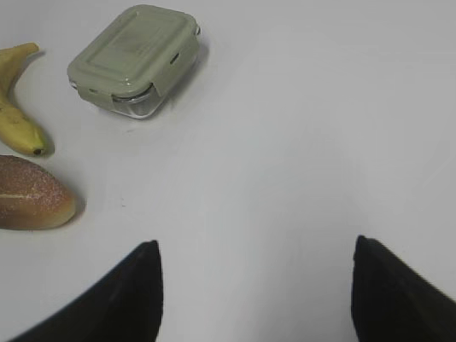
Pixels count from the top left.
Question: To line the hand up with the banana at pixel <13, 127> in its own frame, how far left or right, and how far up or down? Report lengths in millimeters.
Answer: left by 245 mm / down by 55 mm

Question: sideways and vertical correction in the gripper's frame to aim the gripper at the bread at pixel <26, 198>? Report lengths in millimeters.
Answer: left by 191 mm / down by 87 mm

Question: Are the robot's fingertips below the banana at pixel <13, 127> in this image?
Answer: yes

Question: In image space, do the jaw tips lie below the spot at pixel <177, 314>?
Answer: no

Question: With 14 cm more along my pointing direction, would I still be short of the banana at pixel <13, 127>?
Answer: yes

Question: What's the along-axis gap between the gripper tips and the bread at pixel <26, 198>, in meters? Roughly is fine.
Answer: about 0.23 m

